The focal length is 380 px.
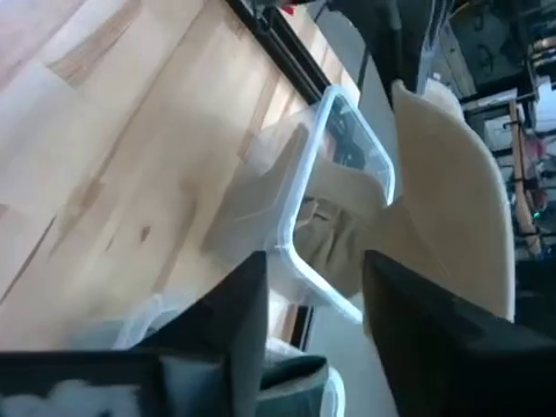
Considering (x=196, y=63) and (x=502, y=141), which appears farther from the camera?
(x=502, y=141)

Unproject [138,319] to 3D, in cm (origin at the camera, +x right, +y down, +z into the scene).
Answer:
(-8.6, 6.8, 23.4)

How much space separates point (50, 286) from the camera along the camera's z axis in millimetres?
327

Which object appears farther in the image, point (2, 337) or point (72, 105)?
point (72, 105)

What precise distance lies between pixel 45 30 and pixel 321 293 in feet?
1.197

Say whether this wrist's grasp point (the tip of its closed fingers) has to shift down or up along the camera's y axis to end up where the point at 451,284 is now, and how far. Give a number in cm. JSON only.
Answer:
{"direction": "down", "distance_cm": 2.2}

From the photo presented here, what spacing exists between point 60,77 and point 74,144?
6.5 cm

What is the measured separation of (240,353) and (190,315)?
1.1 centimetres

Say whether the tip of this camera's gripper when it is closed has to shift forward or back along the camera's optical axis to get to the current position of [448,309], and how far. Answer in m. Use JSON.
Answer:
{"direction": "back", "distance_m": 0.040}

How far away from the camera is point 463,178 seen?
18.2 centimetres

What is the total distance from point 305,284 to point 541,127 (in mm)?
4514

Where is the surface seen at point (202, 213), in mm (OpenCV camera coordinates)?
(-93, 6, 464)

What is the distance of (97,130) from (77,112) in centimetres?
2.4

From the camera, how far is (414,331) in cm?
7.3

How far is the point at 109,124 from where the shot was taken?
0.388 metres

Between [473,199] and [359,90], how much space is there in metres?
0.732

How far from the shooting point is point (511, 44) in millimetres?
4195

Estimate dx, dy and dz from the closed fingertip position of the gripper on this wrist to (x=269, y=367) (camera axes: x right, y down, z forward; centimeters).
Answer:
(-2.0, 11.5, 20.7)

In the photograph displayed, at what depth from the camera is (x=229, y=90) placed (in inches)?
20.98

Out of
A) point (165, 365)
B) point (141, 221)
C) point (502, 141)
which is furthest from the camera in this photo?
point (502, 141)

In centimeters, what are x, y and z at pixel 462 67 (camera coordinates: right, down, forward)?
(223.6, -170.4, 448.6)

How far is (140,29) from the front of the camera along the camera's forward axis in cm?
43.4

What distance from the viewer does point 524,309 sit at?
413.3 centimetres

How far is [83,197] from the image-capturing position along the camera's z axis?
0.359m

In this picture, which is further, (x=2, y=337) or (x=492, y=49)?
(x=492, y=49)

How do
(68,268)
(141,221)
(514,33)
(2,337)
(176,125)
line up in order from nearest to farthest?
(2,337), (68,268), (141,221), (176,125), (514,33)

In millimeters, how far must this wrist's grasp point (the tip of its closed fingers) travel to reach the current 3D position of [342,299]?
308
